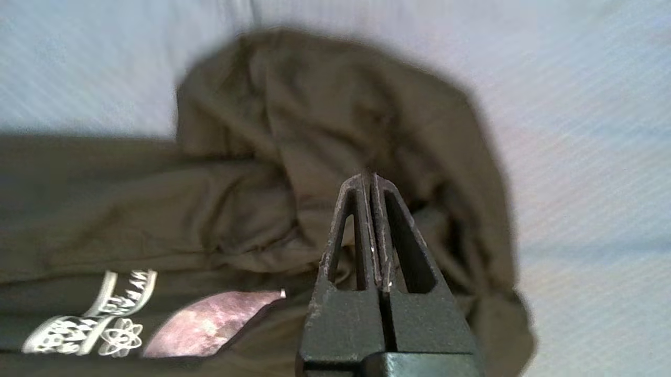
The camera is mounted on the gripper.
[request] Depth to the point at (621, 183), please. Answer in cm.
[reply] The estimated depth of the point at (621, 183) from the camera is 25.5 centimeters.
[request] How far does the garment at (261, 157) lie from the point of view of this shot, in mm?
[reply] The distance between the lens and the garment at (261, 157) is 246 millimeters.
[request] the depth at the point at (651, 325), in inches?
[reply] Seen from the camera, the point at (651, 325) lies at a depth of 10.0 inches.
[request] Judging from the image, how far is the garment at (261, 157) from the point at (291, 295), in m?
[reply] The 3D distance between the garment at (261, 157) and the point at (291, 295) comes to 0.100 meters.
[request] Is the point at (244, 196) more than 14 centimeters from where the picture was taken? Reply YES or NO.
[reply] YES.
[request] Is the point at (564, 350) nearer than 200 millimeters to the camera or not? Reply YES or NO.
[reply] NO.
